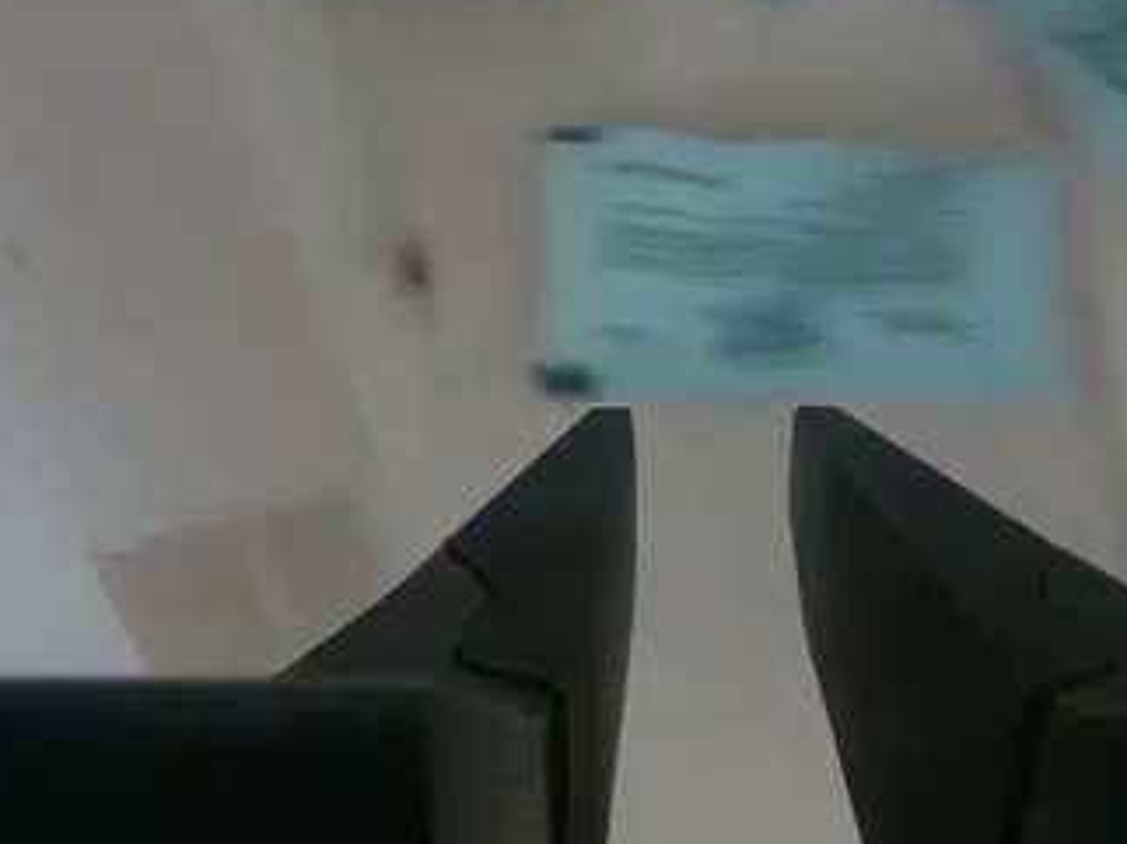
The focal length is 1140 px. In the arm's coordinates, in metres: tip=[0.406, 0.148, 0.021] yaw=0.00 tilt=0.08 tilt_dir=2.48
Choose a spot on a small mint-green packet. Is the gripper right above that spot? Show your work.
Small mint-green packet: pixel (778, 267)
Where the gripper would land: (711, 353)
Offset right in the picture: about 0.008 m
Offset up in the picture: about 0.011 m
Picture right, in the arm's axes = (cos(yaw), sin(yaw)) = (cos(0.00), sin(0.00)) = (1.000, 0.000)
Picture up, in the arm's axes = (-sin(yaw), cos(yaw)) = (0.000, 1.000)
Move = offset right * picture right + offset up * picture up = 0.008 * (1.000, 0.000) + 0.011 * (0.000, 1.000) = (0.008, 0.011) m
New position = tip + move = (0.406, 0.148) + (0.008, 0.011) = (0.414, 0.159) m
Distance to move = sqrt(0.008^2 + 0.011^2) = 0.014 m
Lined up (within 0.02 m)? 0.014 < 0.02, so yes
